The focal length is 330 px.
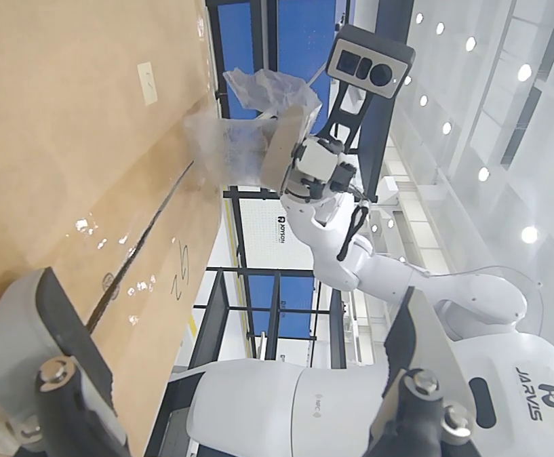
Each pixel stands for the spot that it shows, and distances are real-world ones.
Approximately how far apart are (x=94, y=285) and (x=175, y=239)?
0.11 m

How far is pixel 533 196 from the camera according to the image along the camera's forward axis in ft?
14.82

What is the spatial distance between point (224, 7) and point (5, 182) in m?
3.05

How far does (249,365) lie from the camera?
0.59 metres

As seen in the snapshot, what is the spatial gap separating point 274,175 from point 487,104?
5792 millimetres

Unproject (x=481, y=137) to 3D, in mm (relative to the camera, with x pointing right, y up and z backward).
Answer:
(2937, 1304, -5059)

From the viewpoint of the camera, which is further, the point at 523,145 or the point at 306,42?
the point at 523,145

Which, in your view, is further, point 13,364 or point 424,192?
point 424,192

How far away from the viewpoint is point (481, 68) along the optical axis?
496.9cm

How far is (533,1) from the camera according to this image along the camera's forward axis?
425.8 cm

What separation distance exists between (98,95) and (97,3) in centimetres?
4.1

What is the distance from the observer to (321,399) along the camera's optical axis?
1.643 ft

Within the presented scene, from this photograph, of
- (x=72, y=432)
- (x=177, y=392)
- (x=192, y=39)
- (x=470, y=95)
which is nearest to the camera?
(x=72, y=432)

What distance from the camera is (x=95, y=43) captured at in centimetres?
14.7

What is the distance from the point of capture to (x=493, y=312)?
0.56 meters

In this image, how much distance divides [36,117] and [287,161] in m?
0.21

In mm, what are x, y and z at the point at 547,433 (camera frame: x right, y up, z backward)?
(314, -232, -350)

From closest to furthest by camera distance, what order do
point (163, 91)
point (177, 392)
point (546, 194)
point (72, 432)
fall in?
1. point (72, 432)
2. point (163, 91)
3. point (177, 392)
4. point (546, 194)

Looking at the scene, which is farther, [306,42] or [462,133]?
[462,133]

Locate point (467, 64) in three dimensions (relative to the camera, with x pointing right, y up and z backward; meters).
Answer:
(2.769, 2.374, -5.189)

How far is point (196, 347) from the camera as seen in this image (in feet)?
4.92

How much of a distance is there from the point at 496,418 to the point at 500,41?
570.9 centimetres

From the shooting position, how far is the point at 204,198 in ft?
1.06
